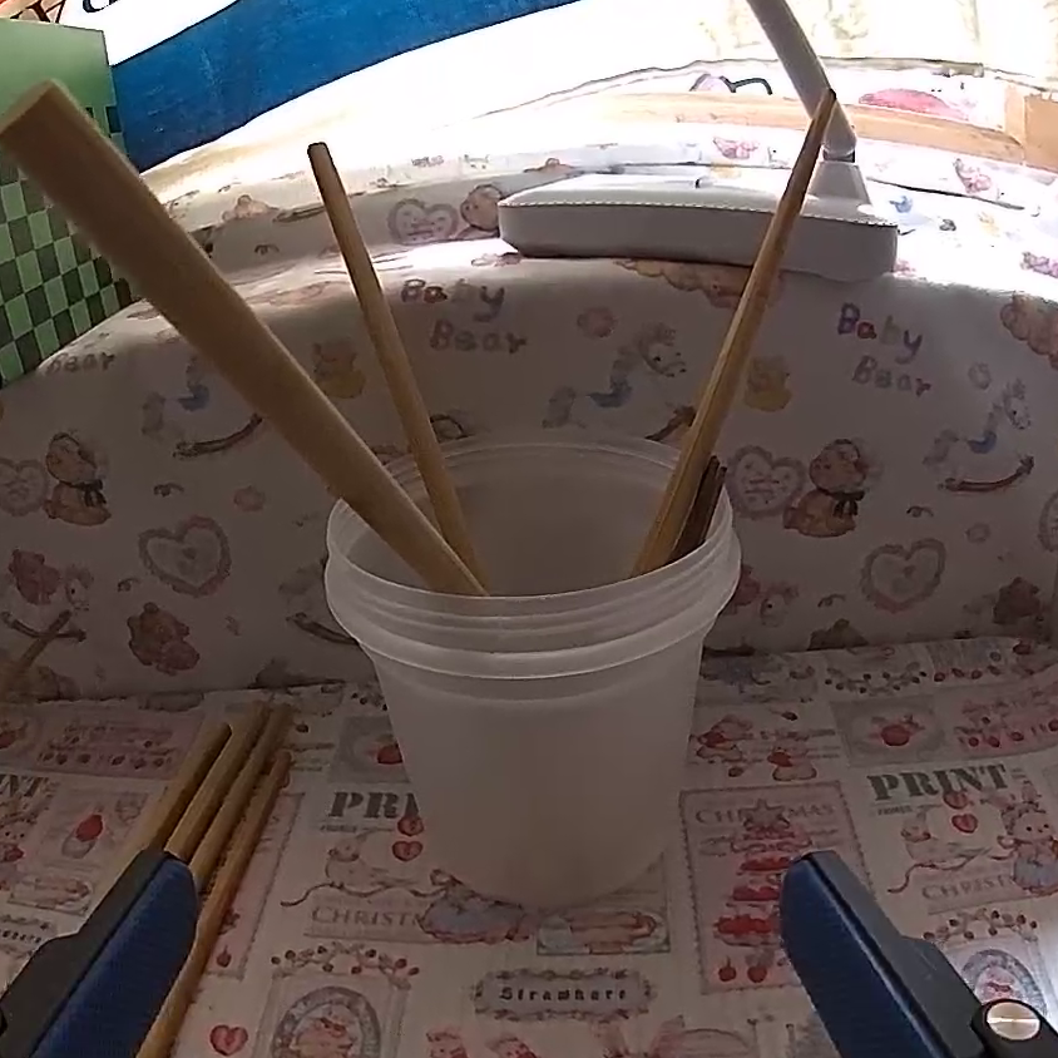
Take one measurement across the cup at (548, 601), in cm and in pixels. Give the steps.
Physical span ≈ 13.0 cm
Edges: (483, 439), (653, 862)
Span in the image = √((653 − 483)² + (862 − 439)²) = 456 px
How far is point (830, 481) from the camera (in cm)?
24.0
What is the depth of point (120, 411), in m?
0.23
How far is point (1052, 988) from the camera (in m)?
0.15
